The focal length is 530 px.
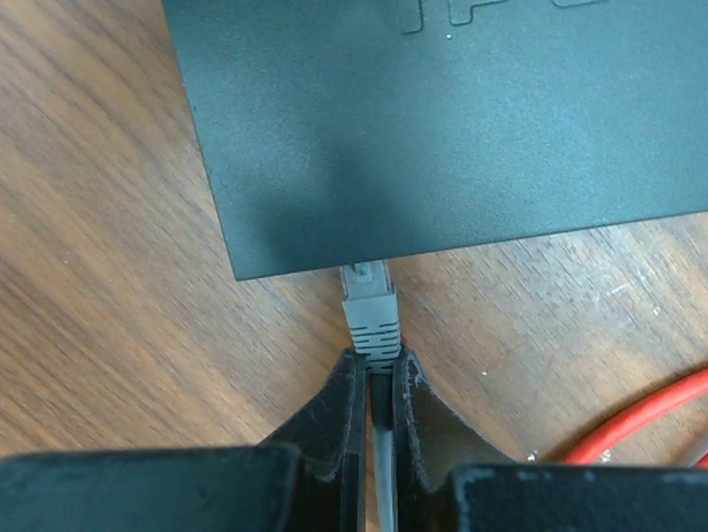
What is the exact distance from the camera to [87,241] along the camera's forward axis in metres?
0.150

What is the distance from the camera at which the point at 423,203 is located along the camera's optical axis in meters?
0.113

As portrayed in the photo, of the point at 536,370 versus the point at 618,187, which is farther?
the point at 536,370

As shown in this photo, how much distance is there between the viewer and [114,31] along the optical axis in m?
0.137

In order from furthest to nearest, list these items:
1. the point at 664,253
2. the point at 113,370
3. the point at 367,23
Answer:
the point at 113,370 → the point at 664,253 → the point at 367,23

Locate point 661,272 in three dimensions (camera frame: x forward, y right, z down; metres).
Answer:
(0.139, 0.084, 0.002)

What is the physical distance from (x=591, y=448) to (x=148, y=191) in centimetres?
14.3

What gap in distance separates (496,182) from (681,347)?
0.269ft

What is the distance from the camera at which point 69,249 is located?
15.1 centimetres

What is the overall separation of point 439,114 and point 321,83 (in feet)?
0.080

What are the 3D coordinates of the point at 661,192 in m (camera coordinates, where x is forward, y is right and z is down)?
(0.109, 0.066, -0.016)

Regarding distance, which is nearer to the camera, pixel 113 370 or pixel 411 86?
pixel 411 86

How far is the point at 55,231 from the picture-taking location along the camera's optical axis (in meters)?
0.150

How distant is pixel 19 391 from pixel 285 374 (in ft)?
0.270

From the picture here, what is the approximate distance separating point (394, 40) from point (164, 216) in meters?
0.079

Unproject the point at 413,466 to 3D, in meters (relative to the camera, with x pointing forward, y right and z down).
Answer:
(0.069, 0.008, 0.027)

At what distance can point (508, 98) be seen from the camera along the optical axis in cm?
10.6

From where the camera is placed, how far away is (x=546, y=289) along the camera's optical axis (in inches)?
5.61

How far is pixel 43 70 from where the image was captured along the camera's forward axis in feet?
0.461

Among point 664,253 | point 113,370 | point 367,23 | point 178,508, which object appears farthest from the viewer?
point 113,370

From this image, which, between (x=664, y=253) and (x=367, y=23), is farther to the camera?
(x=664, y=253)

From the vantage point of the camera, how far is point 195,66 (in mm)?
108

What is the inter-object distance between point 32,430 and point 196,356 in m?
0.060
